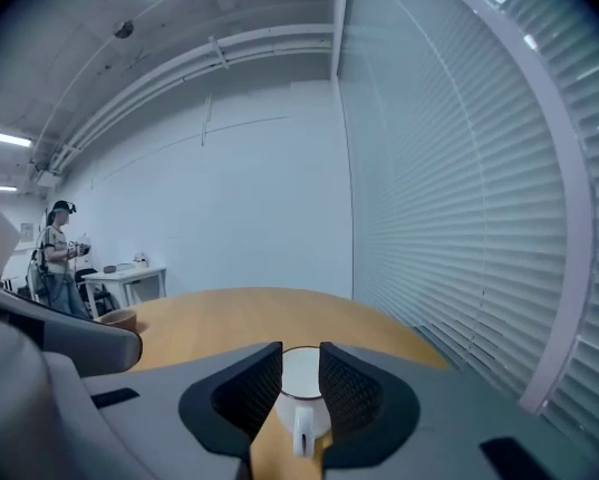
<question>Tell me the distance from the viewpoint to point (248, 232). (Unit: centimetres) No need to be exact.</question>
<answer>145 centimetres</answer>
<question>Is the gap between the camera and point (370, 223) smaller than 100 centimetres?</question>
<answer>yes</answer>
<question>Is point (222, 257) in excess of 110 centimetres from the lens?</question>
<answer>yes</answer>
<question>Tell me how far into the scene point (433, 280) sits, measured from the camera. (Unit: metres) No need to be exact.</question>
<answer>0.34 metres</answer>
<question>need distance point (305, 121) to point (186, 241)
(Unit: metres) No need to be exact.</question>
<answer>1.62 metres</answer>
